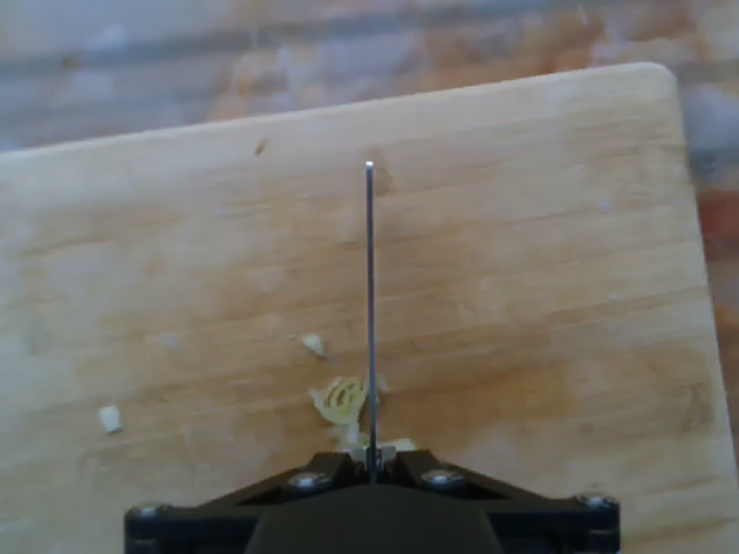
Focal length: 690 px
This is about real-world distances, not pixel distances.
Query: What's the as-the-crow-flies distance from the spot at x=202, y=260 to the spot at x=216, y=494?
Result: 92 millimeters
Query: depth from camera for the spot at x=305, y=76
Result: 294 millimeters
Query: What's the depth of the spot at x=216, y=447 in this frame?
Result: 276 millimeters
Query: How far from the camera would you say the spot at x=216, y=494 is?
Result: 276 millimeters
Query: Depth of the spot at x=535, y=427 from the viewer?
Result: 287 millimeters
Query: How far into the scene is the spot at x=682, y=96, counting from the camera?
Result: 309 millimeters
